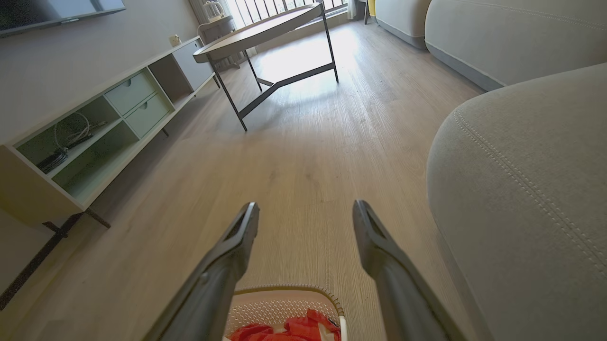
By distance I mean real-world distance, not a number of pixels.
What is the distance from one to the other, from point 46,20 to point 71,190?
0.973 metres

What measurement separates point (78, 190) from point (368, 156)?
1393mm

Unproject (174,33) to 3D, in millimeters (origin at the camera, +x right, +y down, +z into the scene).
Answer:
(-1332, -1395, 2369)

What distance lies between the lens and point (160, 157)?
5.184ft

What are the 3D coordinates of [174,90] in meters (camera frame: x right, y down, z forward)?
(-1.071, -0.652, 1.929)

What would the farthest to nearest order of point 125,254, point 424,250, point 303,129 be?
point 303,129 → point 125,254 → point 424,250

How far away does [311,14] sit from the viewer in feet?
3.869

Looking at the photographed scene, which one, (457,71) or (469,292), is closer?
(469,292)

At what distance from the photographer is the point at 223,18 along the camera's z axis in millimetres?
2647

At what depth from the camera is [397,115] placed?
1.036 meters

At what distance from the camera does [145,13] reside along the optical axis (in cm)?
204.7

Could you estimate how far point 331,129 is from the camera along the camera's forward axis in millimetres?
1132

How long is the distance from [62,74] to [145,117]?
19.81 inches

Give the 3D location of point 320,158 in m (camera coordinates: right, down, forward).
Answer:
(0.071, -0.044, 0.985)

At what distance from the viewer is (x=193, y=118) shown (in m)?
2.001

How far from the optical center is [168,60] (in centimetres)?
178.7

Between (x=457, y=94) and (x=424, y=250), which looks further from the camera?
(x=457, y=94)

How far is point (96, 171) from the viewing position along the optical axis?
124.5 centimetres

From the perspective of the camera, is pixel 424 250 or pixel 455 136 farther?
pixel 424 250

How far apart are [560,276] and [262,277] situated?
610mm

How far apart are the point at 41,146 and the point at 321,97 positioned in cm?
148.3

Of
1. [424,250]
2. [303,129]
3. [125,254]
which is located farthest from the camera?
[303,129]

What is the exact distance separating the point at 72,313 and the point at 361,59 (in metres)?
2.050
